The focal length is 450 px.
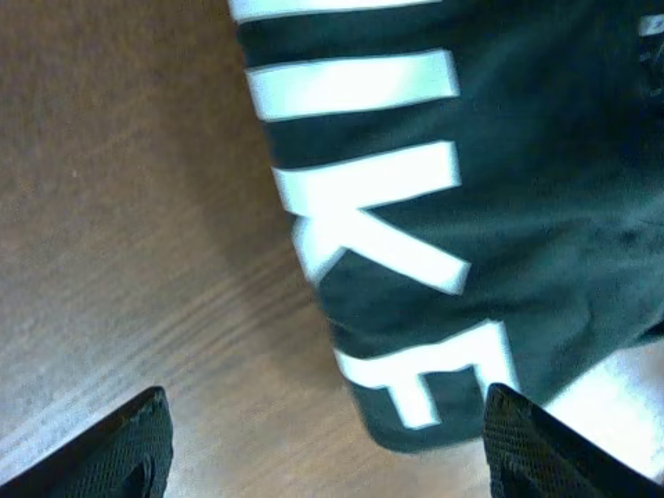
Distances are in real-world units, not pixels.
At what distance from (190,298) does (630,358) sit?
0.905 ft

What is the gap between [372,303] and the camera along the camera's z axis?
0.628 feet

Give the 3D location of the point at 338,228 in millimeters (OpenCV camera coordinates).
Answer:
(2, -8, 176)

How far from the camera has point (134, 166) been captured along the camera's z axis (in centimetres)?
16.3

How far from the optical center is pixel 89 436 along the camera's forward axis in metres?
0.07

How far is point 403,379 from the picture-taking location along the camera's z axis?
20.8cm

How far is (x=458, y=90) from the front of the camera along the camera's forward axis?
0.18 meters

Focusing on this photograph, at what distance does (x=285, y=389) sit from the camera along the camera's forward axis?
214 mm

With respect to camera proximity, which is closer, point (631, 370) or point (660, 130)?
point (660, 130)

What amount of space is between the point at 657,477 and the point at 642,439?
5.7 centimetres

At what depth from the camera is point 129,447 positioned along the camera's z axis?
0.08m

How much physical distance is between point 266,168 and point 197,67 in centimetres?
4.3

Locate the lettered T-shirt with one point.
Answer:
(537, 208)

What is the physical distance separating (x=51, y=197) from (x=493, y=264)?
180 mm

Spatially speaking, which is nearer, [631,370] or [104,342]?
[104,342]

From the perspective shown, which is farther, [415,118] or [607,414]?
[607,414]

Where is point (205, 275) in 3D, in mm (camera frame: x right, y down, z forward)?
(-52, 11, 184)

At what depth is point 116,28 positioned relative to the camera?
14.7cm
